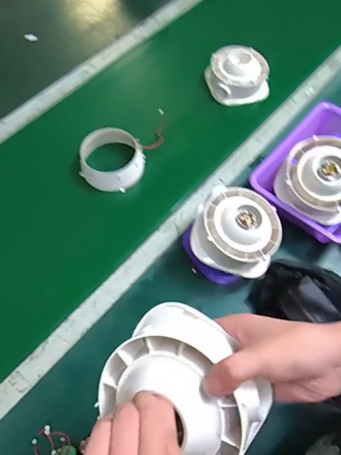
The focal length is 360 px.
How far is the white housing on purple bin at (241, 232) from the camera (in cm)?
59.2
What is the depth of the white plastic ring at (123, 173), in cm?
72.3
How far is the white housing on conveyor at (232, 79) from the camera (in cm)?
85.5
